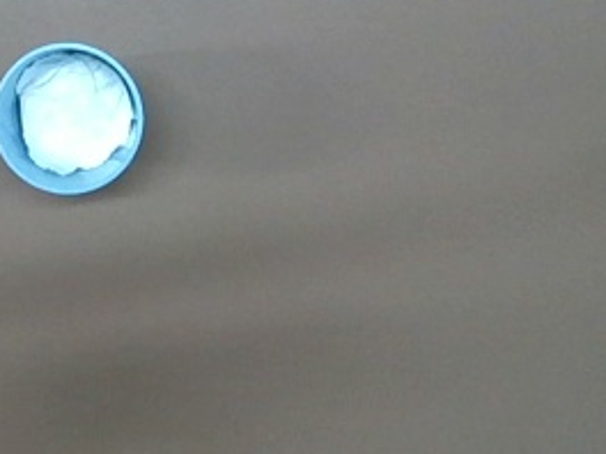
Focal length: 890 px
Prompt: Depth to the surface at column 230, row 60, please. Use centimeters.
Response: Close to 55.6 centimeters.

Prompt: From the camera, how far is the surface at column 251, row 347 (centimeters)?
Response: Looks like 59.3 centimeters.

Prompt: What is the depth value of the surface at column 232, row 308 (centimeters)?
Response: Maybe 58.6 centimeters.

